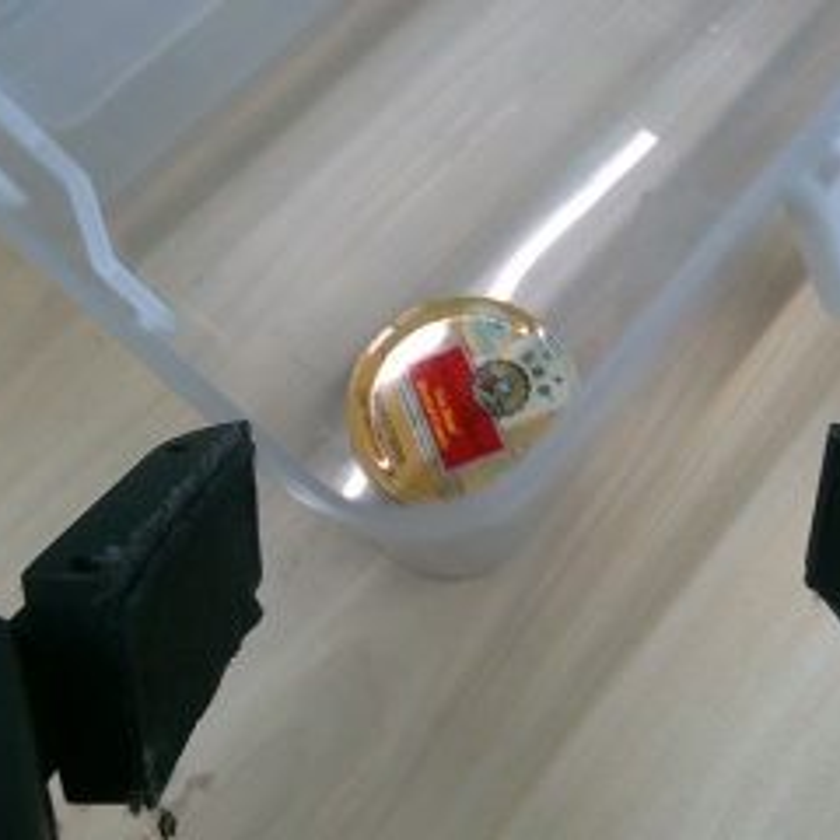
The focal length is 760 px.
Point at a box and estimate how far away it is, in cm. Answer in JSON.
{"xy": [281, 169], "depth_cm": 28.7}
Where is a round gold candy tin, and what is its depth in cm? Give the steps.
Location: (467, 376)
Endpoints: (371, 475), (530, 316)
Size in the image = √((530 - 371)² + (475 - 316)²) = 225 px
Real size ≈ 6.7 cm
Depth = focal length · real size / size in the image = 760 · 6.7 / 225 = 22.6 cm
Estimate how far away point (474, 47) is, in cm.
30.2
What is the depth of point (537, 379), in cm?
22.5
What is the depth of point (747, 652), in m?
0.220
